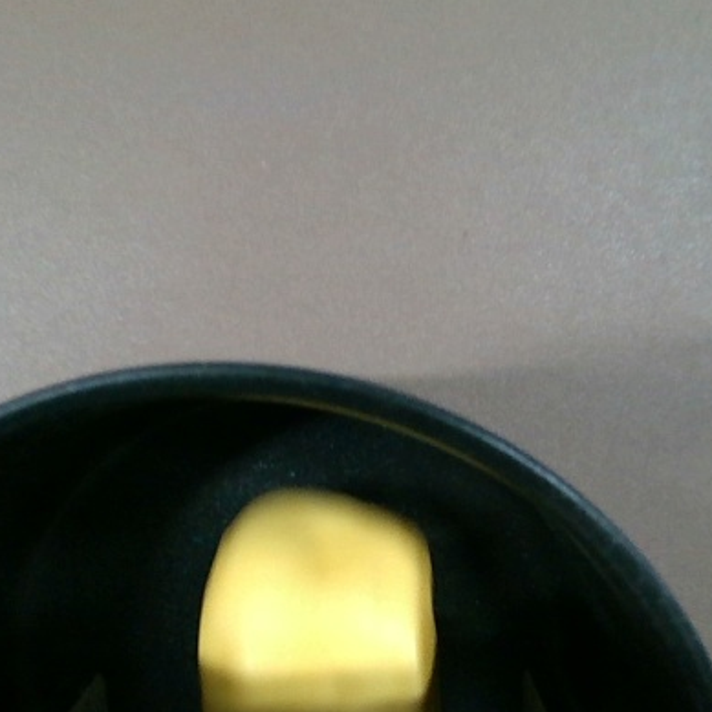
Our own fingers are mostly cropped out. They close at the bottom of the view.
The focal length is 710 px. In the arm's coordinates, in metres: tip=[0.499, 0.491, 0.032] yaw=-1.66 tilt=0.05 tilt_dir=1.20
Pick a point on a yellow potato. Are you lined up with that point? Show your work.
Yellow potato: at (312, 626)
Spot straight below the gripper: (316, 685)
Offset right in the image: about 0.001 m
Offset up in the image: about 0.020 m
Image right, in the arm's axes = (cos(yaw), sin(yaw)) = (cos(-1.66), sin(-1.66)) = (-0.089, -0.996)
Image up, in the arm's axes = (-sin(yaw), cos(yaw)) = (0.996, -0.089)
Move = offset right * image right + offset up * image up = 0.001 * (-0.089, -0.996) + 0.020 * (0.996, -0.089) = (0.020, -0.003) m
New position = tip + move = (0.499, 0.491) + (0.020, -0.003) = (0.519, 0.488) m
Length of the move = sqrt(0.020^2 + (-0.003)^2) = 0.02022 m
Lined up (within 0.02 m)? 0.02022 >= 0.02, so no
